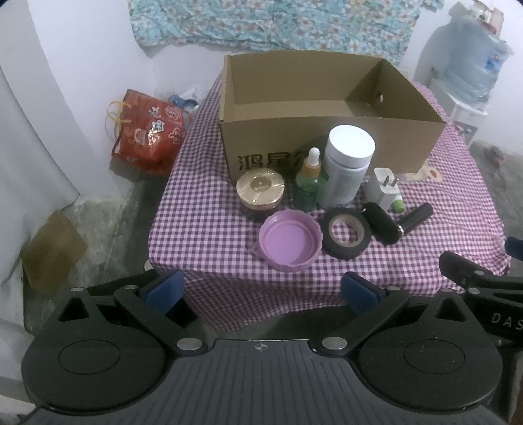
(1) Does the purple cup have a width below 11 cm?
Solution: yes
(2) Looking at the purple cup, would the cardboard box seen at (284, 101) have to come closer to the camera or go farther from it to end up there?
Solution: closer
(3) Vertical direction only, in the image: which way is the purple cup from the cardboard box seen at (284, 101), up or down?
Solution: down
